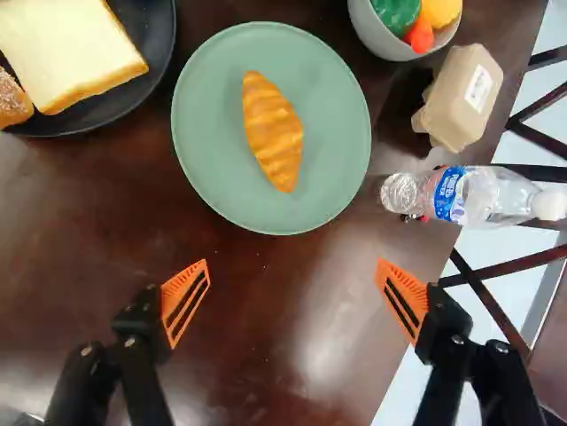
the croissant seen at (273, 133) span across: 6 centimeters.
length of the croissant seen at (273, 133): 14 centimeters.
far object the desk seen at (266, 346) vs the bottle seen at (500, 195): The desk.
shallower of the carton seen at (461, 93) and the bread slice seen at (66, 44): The bread slice.
